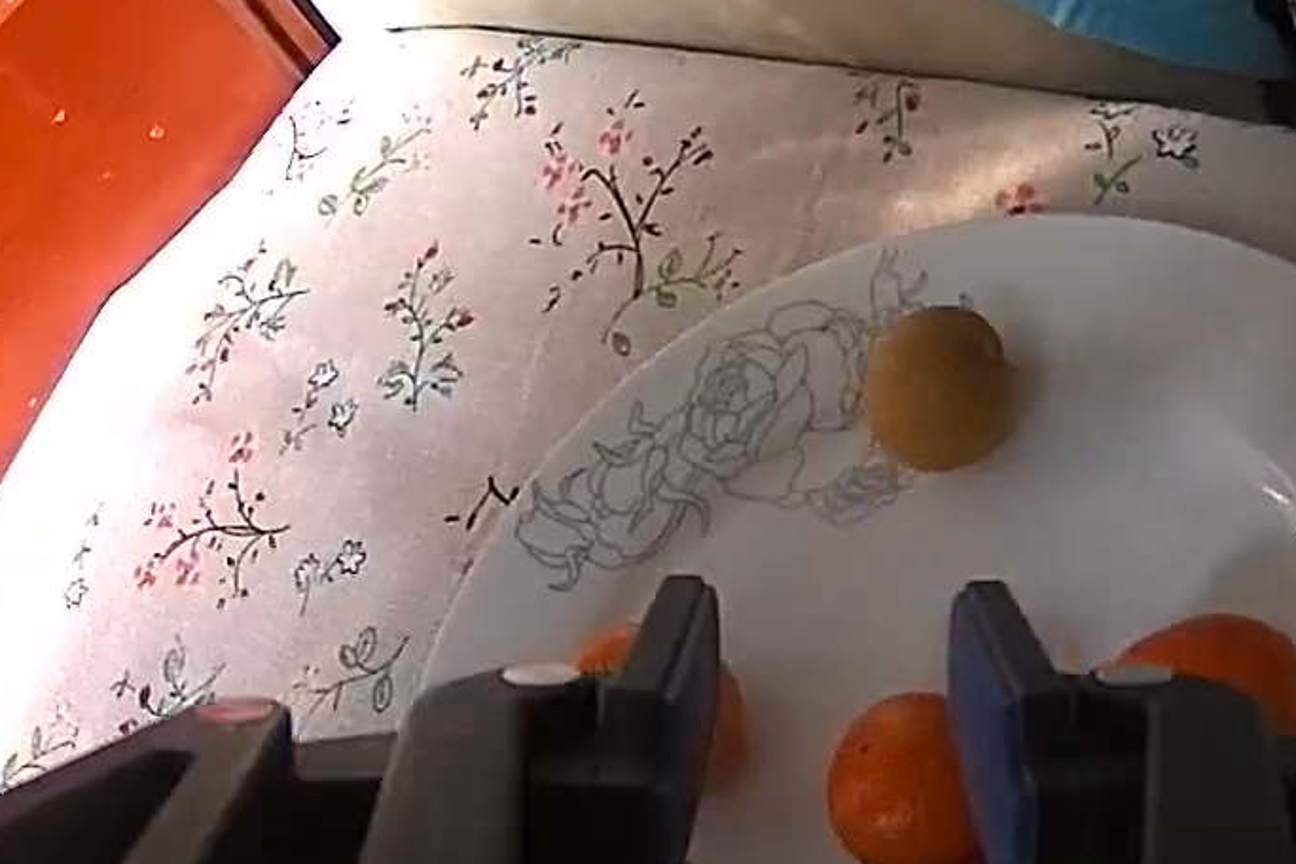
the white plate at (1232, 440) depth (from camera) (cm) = 23.1
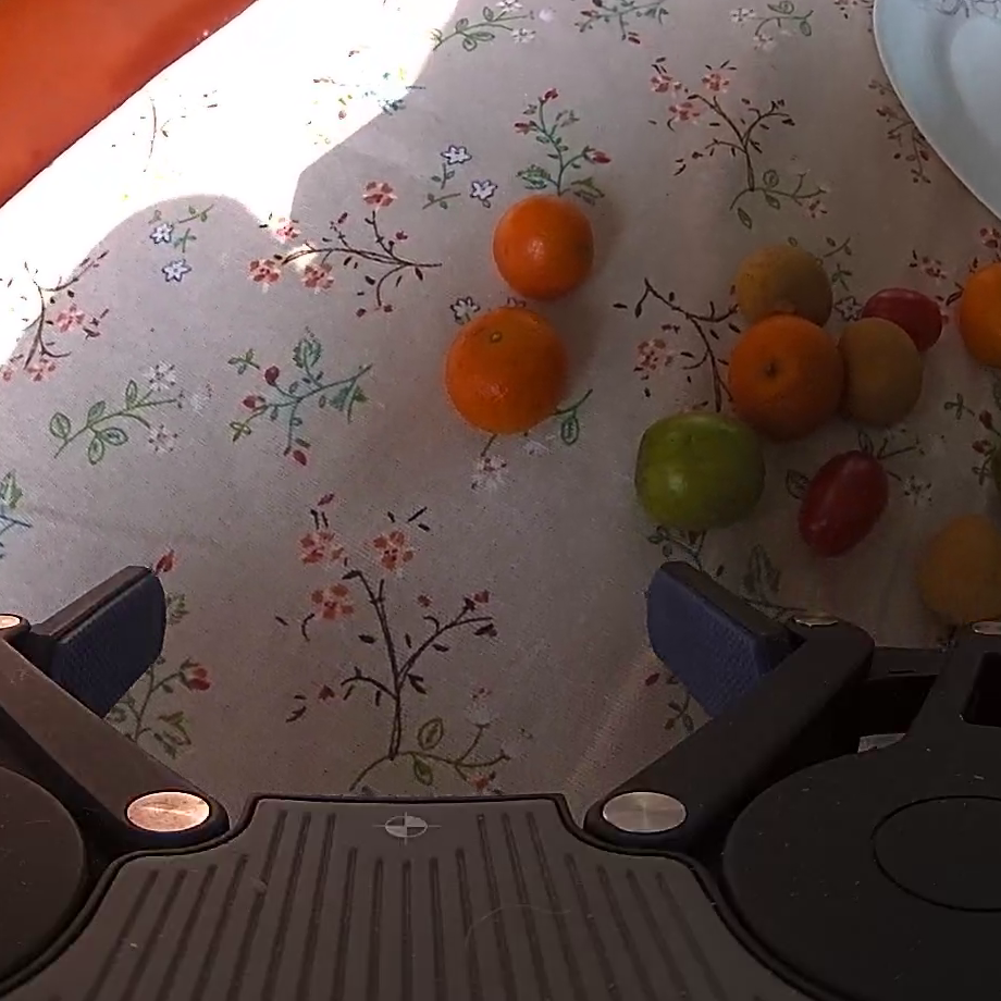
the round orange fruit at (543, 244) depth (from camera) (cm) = 22.1
